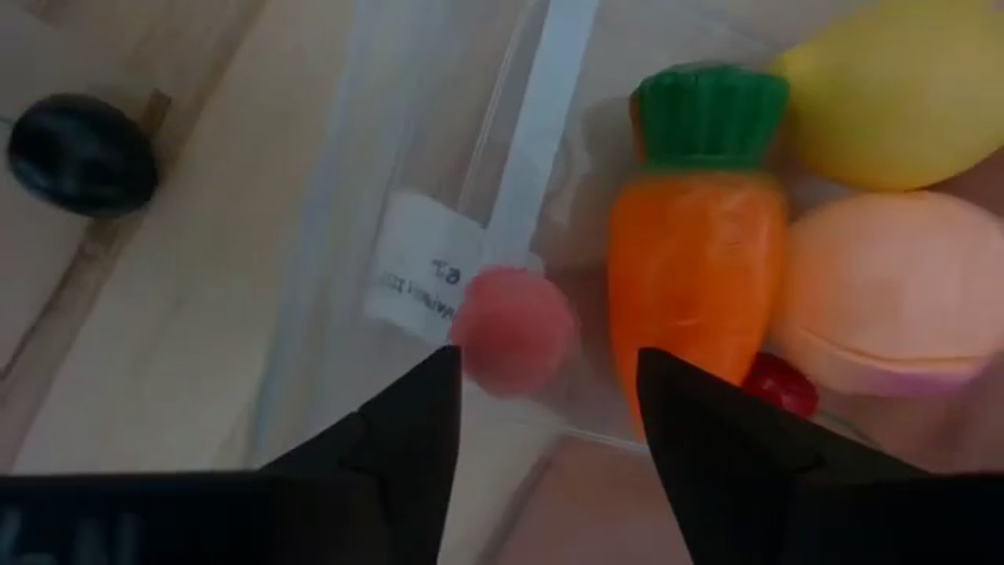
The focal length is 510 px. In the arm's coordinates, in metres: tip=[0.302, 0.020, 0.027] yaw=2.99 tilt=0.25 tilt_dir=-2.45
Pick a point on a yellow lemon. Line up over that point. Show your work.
Yellow lemon: at (901, 94)
Where the gripper would land: (541, 362)
Gap right in the image: about 0.075 m
Gap up in the image: about 0.059 m
Image right, in the arm's axes = (cos(yaw), sin(yaw)) = (cos(2.99), sin(2.99)) = (-0.989, 0.151)
Image up, in the arm's axes = (-sin(yaw), cos(yaw)) = (-0.151, -0.989)
Move = gap right * image right + gap up * image up = 0.075 * (-0.989, 0.151) + 0.059 * (-0.151, -0.989) = (-0.083, -0.047) m
Target = tip + move = (0.302, 0.020) + (-0.083, -0.047) = (0.219, -0.027) m
Distance to move = sqrt((-0.083)^2 + (-0.047)^2) = 0.095 m
Lined up to begin with (within 0.02 m)? 0.095 >= 0.02, so no
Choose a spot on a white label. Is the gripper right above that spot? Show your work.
White label: at (421, 281)
Where the gripper would land: (541, 362)
Gap right in the image: about -0.027 m
Gap up in the image: about 0.015 m
Image right, in the arm's axes = (cos(yaw), sin(yaw)) = (cos(2.99), sin(2.99)) = (-0.989, 0.151)
Image up, in the arm's axes = (-sin(yaw), cos(yaw)) = (-0.151, -0.989)
Move = gap right * image right + gap up * image up = -0.027 * (-0.989, 0.151) + 0.015 * (-0.151, -0.989) = (0.024, -0.019) m
Target = tip + move = (0.302, 0.020) + (0.024, -0.019) = (0.326, 0.001) m
Distance to move = sqrt(0.024^2 + (-0.019)^2) = 0.031 m
Lined up (within 0.02 m)? 0.031 >= 0.02, so no
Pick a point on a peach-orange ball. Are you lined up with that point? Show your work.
Peach-orange ball: at (879, 308)
Where the gripper would land: (541, 362)
Gap right in the image: about 0.075 m
Gap up in the image: about 0.013 m
Image right, in the arm's axes = (cos(yaw), sin(yaw)) = (cos(2.99), sin(2.99)) = (-0.989, 0.151)
Image up, in the arm's axes = (-sin(yaw), cos(yaw)) = (-0.151, -0.989)
Move = gap right * image right + gap up * image up = 0.075 * (-0.989, 0.151) + 0.013 * (-0.151, -0.989) = (-0.076, -0.002) m
Target = tip + move = (0.302, 0.020) + (-0.076, -0.002) = (0.226, 0.018) m
Distance to move = sqrt((-0.076)^2 + (-0.002)^2) = 0.076 m
Lined up (within 0.02 m)? 0.076 >= 0.02, so no
